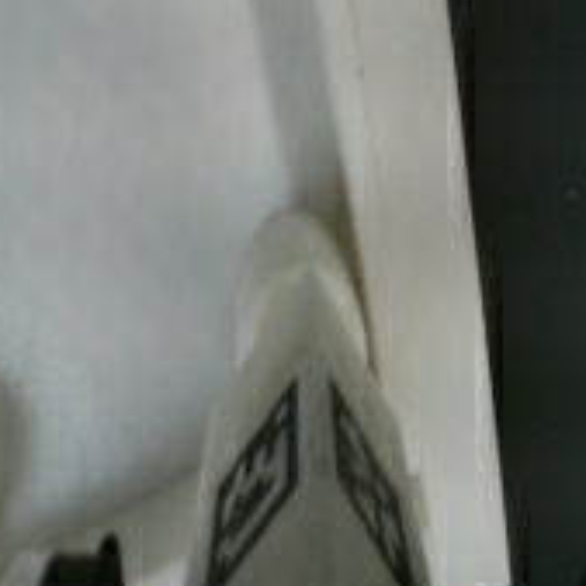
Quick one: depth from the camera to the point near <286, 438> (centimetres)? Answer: 9.0 centimetres
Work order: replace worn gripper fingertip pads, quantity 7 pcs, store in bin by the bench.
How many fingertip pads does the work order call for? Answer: 7 pcs
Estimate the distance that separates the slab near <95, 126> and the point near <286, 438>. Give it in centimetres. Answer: 8.5 centimetres
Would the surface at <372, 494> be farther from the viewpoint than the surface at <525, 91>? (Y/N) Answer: N
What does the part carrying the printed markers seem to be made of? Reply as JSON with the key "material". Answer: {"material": "probably plastic"}
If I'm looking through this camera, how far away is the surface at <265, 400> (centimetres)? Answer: 9.1 centimetres
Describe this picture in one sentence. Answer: A blurry close-up shows a pale, pointed part with black-and-white square markers on its two angled faces, in front of a whitish surface with a cream edge strip and a dark area on the right.
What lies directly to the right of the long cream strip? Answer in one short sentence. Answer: A dark, nearly black area is next to the strip on its right.
